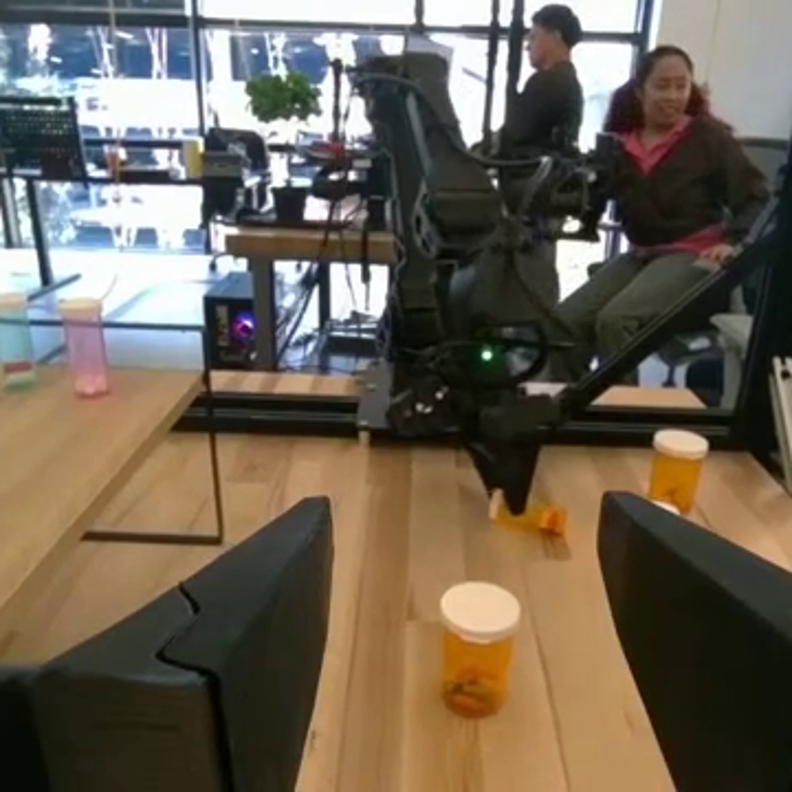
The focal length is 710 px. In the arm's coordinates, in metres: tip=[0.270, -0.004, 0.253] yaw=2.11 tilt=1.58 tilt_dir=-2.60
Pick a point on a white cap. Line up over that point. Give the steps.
White cap: at (482, 612)
Going straight down, the gripper lands: below the image
Gap right in the image ≈ 0.045 m
Gap up in the image ≈ 0.246 m
Image right, in the arm's axes = (cos(yaw), sin(yaw)) = (cos(2.11), sin(2.11)) = (-0.513, 0.858)
Image up, in the arm's axes = (-sin(yaw), cos(yaw)) = (-0.858, -0.513)
Move = gap right × image right + gap up × image up = 0.045 × (-0.513, 0.858) + 0.246 × (-0.858, -0.513) = (-0.234, -0.088) m
New position = tip + move = (0.270, -0.004) + (-0.234, -0.088) = (0.036, -0.092) m
Distance to move = √((-0.234)² + (-0.088)²) = 0.250 m
Lined up to begin with (within 0.02 m)? 0.250 ≥ 0.02, so no
